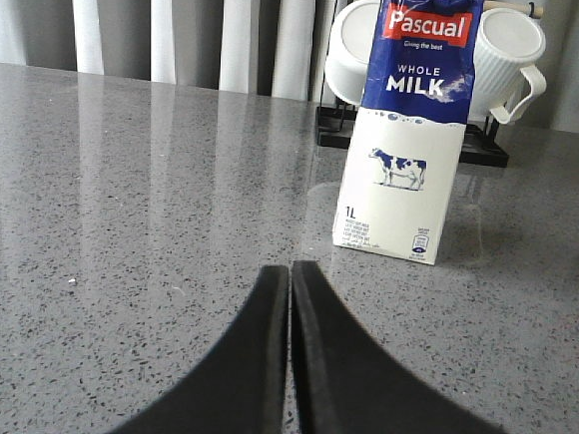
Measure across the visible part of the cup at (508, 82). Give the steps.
True span ≈ 12.0 cm
Opposite edges: (506, 123), (514, 10)
Apparent span = √((514 - 506)² + (123 - 10)²) = 113 px
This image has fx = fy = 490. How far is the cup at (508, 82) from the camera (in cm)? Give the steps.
Depth = focal length × true span / apparent span = 490 × 12.0 / 113 = 52.0 cm
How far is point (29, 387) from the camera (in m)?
0.221
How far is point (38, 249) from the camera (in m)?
0.318
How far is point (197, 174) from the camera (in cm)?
45.3
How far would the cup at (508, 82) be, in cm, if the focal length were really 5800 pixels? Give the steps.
Depth = focal length × true span / apparent span = 5800 × 12.0 / 113 = 615.9 cm
